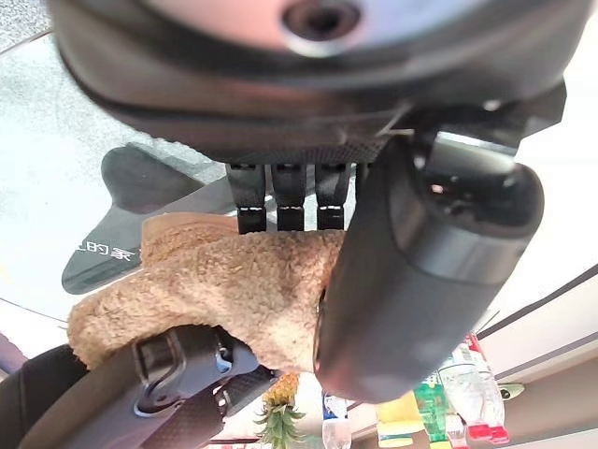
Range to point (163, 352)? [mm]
The range from the camera to point (163, 352) is 129 millimeters.

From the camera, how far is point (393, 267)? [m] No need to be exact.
Relative to the camera, point (393, 267) sits at a depth of 0.06 meters.

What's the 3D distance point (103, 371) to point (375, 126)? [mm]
A straight line from point (103, 371) to point (375, 126) would be 159 millimeters long.

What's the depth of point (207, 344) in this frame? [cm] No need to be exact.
Relative to the camera, point (207, 344) sits at a depth of 13 centimeters.

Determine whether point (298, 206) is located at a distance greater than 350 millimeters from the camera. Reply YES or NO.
NO

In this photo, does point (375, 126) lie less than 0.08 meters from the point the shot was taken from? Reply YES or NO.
YES

